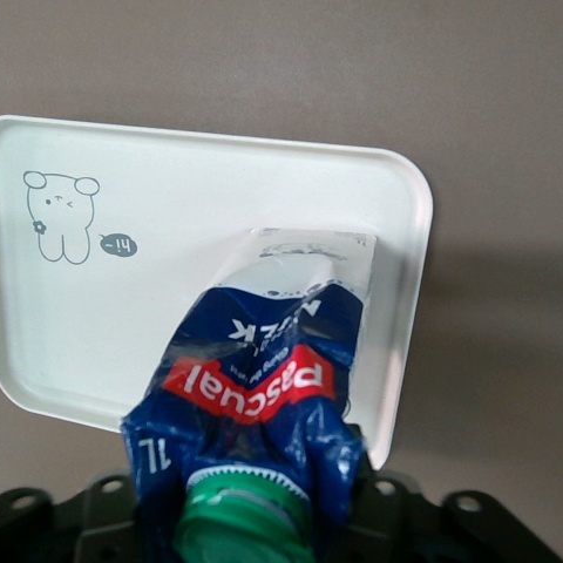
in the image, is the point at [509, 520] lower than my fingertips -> Yes.
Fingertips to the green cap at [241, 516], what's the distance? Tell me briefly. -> The separation between the fingertips and the green cap at [241, 516] measures 7.2 centimetres.
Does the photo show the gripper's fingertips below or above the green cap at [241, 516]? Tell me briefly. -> The gripper's fingertips appear above the green cap at [241, 516] in the photo.
